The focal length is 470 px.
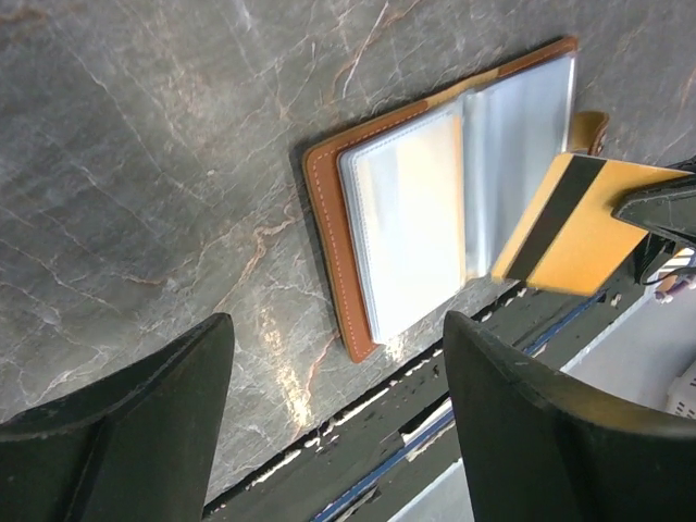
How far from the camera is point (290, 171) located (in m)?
0.164

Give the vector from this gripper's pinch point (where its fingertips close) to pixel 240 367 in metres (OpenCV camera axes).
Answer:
(-0.039, 0.023, 0.036)

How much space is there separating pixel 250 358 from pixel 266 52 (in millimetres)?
112

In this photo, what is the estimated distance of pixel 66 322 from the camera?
0.455 feet

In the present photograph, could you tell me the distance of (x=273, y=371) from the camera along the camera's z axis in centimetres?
19.8

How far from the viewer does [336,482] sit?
10.16 inches

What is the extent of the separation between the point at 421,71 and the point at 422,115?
0.058 feet

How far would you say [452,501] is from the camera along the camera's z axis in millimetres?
357

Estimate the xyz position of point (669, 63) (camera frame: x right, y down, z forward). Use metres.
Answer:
(0.203, -0.124, 0.296)

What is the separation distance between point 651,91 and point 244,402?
307 mm

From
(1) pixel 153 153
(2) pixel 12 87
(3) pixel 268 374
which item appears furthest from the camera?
(3) pixel 268 374

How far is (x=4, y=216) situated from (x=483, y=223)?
0.619 feet

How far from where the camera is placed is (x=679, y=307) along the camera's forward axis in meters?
0.529

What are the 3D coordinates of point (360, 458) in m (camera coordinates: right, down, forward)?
(0.007, 0.111, 0.263)

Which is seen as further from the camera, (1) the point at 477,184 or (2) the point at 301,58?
(1) the point at 477,184

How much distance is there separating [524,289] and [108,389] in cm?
26.7

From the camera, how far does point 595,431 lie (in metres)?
0.061

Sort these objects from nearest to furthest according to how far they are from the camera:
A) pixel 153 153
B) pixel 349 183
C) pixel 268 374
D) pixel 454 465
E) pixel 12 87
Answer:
pixel 12 87 < pixel 153 153 < pixel 349 183 < pixel 268 374 < pixel 454 465

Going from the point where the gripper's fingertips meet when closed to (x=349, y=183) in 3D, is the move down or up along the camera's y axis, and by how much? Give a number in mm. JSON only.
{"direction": "up", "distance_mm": 47}

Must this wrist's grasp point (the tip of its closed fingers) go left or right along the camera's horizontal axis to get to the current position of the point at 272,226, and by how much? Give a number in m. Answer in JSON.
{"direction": "left", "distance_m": 0.023}

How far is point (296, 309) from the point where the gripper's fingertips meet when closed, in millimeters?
45

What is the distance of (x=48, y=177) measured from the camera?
0.398 ft

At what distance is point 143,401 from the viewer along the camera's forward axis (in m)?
0.080

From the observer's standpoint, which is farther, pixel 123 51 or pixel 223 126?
pixel 223 126

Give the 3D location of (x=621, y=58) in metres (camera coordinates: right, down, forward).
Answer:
(0.152, -0.113, 0.261)

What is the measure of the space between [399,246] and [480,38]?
0.091m

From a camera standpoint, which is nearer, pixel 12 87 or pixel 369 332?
pixel 12 87
